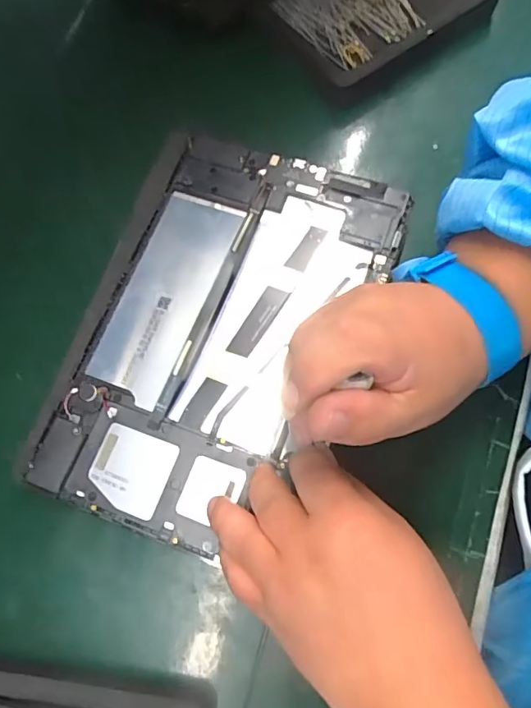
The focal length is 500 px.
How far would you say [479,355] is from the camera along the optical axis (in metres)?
0.220

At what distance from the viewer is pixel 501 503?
0.279 metres

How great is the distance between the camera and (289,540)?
20.5 cm

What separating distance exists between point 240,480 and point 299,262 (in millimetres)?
132

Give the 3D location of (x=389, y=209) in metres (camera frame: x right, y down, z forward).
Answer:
(0.075, -0.088, 0.312)

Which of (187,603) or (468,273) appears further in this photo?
(187,603)

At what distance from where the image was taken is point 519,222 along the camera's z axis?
224mm

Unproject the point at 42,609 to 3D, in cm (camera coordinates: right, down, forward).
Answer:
(-12.0, 13.7, 25.8)

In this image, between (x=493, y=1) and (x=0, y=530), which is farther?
(x=493, y=1)

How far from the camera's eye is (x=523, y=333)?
23.4cm

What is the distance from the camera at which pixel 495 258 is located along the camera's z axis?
0.235 m

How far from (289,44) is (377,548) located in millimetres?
343

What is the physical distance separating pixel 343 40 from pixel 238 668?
41.0 centimetres

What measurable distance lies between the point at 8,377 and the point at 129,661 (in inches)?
6.92

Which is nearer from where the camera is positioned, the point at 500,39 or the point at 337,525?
the point at 337,525

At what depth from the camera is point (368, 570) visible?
187 millimetres

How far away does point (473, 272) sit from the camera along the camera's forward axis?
0.237m

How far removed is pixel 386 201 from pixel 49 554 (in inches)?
11.24

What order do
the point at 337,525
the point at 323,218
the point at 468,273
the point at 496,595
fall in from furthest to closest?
the point at 323,218
the point at 496,595
the point at 468,273
the point at 337,525

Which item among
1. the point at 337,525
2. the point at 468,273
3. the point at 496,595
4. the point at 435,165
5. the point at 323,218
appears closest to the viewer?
the point at 337,525

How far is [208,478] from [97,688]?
0.114m

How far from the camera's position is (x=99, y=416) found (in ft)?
0.895

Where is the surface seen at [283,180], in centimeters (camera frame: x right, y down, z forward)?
(1.1, -10.9, 32.0)
